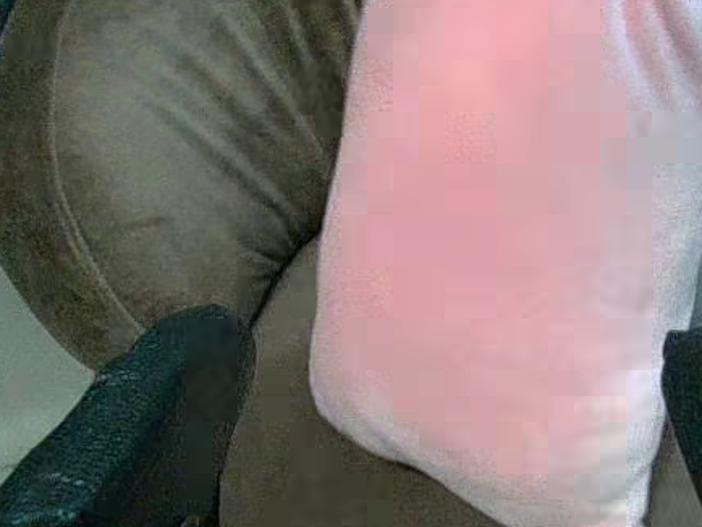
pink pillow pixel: [523, 228]
